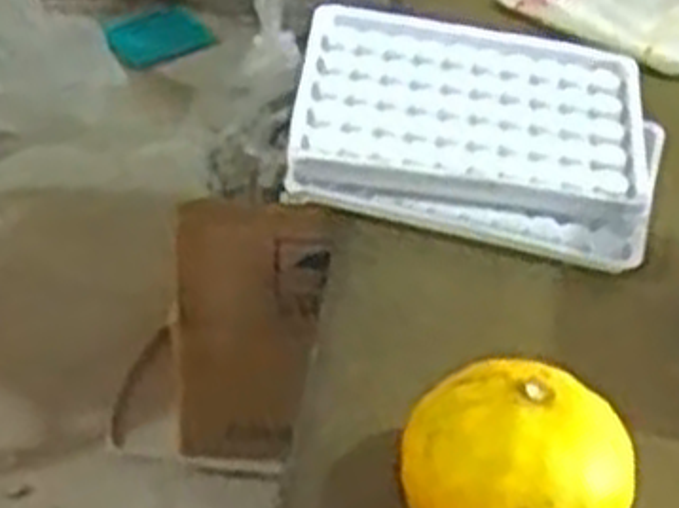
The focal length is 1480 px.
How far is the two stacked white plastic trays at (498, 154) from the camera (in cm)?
54.6
